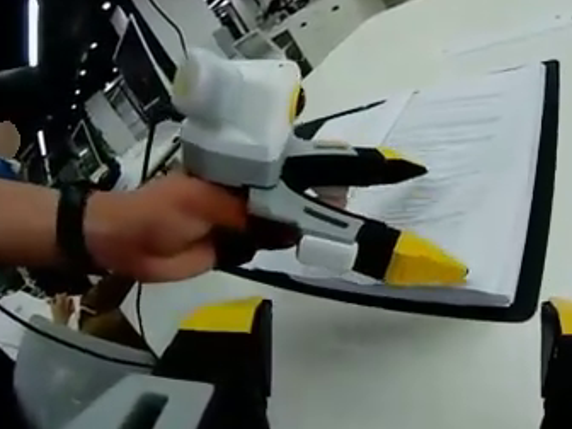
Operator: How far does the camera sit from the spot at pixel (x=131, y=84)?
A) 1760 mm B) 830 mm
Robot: B) 830 mm
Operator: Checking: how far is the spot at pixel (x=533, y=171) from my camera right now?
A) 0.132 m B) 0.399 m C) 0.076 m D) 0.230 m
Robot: D) 0.230 m
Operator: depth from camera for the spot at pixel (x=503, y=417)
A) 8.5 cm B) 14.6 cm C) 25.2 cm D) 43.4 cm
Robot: B) 14.6 cm
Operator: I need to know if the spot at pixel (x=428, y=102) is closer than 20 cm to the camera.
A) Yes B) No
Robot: B) No
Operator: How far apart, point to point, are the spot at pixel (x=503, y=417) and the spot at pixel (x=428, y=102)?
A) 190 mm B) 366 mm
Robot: B) 366 mm
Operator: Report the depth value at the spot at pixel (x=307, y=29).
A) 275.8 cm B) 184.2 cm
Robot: A) 275.8 cm
